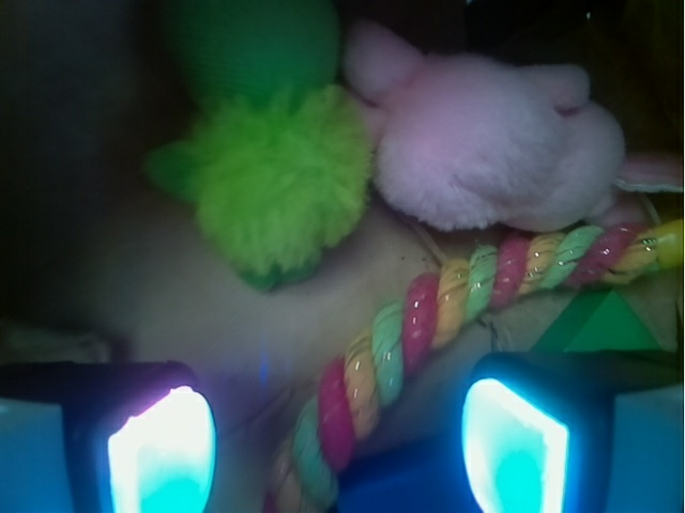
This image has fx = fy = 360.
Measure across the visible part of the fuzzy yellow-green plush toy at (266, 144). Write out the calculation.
Actual size ≈ 4.3 cm
Edges: (170, 144), (367, 144)
Size in pixels = 367 - 170 = 197 px
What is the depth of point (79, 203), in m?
0.094
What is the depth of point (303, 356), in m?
0.103
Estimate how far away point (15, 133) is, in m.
0.074
